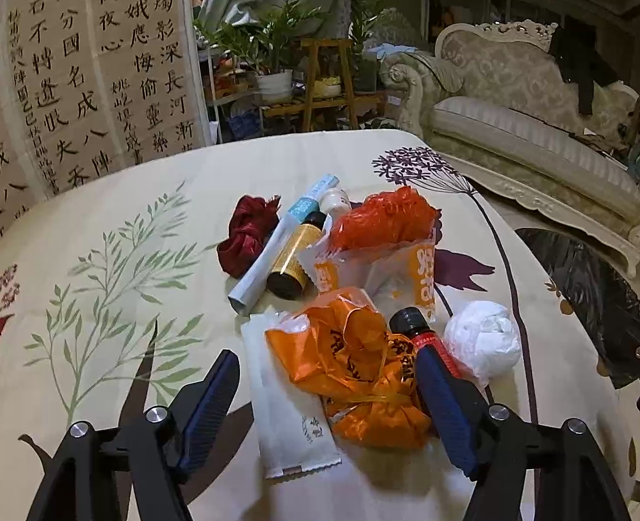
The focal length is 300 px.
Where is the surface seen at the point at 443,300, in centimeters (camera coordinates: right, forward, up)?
(8.1, 18.1, -2.5)

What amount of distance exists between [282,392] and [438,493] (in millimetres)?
95

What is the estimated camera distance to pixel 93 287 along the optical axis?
203 mm

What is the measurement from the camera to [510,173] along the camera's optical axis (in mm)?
1263

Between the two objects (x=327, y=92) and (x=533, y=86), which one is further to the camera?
(x=533, y=86)

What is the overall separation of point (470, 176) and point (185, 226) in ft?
5.104

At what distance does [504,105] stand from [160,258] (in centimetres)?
210.6

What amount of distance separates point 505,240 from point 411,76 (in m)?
1.477

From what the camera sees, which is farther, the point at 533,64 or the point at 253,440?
the point at 533,64

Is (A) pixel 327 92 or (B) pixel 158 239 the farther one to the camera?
(A) pixel 327 92

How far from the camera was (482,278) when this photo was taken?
7.61 inches

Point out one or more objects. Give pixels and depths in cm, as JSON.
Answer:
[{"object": "white paper ball", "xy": [483, 341], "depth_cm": 11.7}, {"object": "table", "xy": [81, 224], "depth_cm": 28.3}, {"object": "flat white packet", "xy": [284, 413], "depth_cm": 13.3}, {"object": "crumpled orange bag", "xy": [352, 365], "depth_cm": 12.0}]

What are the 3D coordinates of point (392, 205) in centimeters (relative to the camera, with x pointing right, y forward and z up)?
(4.4, 17.7, 3.4)

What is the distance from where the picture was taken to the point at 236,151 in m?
0.382

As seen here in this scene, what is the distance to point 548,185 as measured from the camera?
1142mm

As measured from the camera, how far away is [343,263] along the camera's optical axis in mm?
156

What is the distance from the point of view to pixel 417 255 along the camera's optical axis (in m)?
0.163

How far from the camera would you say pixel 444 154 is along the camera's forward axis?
1446 millimetres
